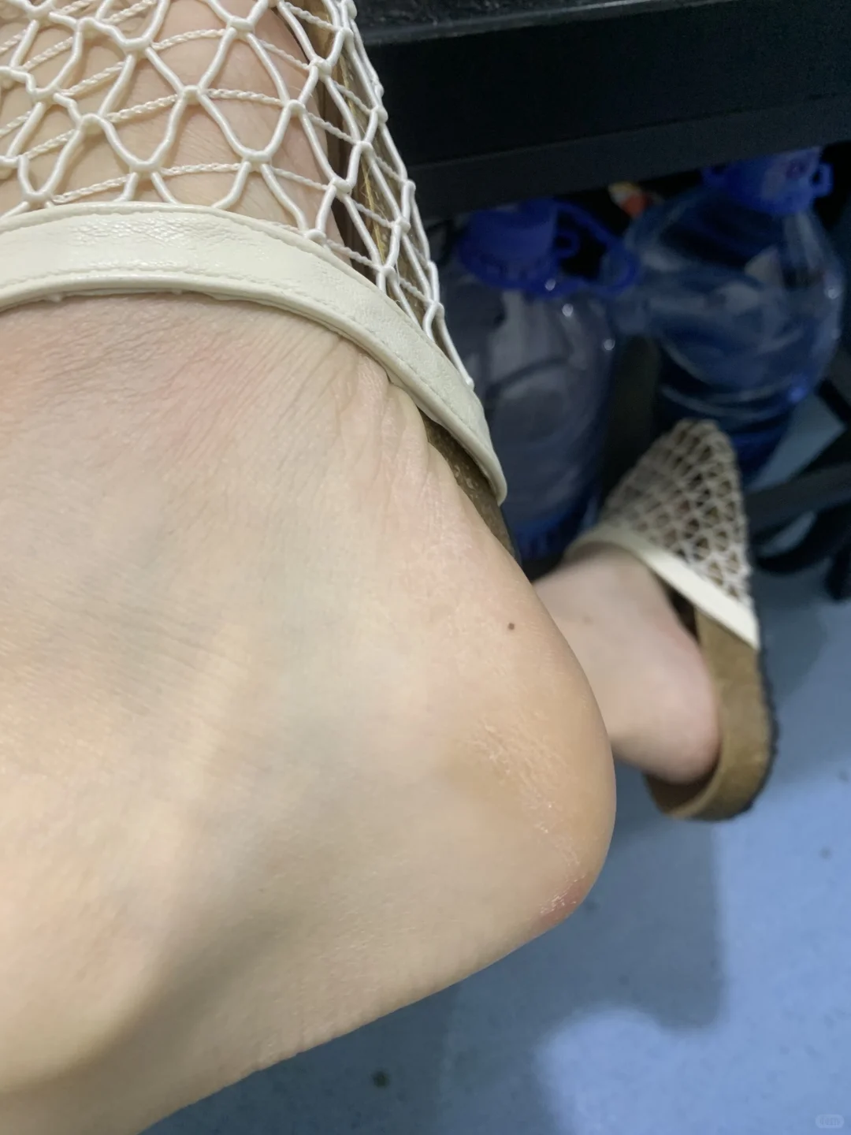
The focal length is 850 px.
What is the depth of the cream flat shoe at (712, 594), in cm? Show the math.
Edges: (661, 435), (714, 821)
True size across the view ≈ 24.1 cm
Size in pixels = √((714 − 661)² + (821 − 435)²) = 390 px
Distance = focal length × true size / size in pixels = 850 × 24.1 / 390 = 52.5 cm
